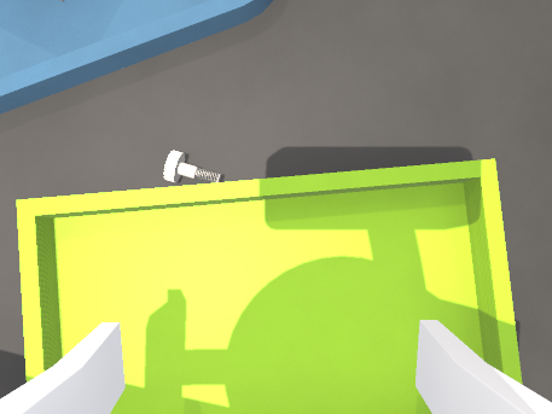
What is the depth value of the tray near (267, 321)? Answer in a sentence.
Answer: In camera coordinates, the tray near (267, 321) has a depth of 186 millimeters.
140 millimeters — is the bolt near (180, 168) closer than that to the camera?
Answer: No.
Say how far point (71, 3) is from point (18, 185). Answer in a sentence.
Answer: The 3D distance between point (71, 3) and point (18, 185) comes to 92 millimeters.
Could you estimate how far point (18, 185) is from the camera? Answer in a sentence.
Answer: The range from the camera to point (18, 185) is 192 millimeters.
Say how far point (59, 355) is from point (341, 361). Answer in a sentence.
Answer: The straight-line distance between point (59, 355) and point (341, 361) is 129 millimeters.
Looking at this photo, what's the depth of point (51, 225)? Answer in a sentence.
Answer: From where the picture was taken, point (51, 225) is about 185 millimeters away.
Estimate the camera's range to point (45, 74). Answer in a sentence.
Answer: The z-distance from the camera to point (45, 74) is 183 millimeters.
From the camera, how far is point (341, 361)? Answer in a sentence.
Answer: Relative to the camera, point (341, 361) sits at a depth of 185 millimeters.
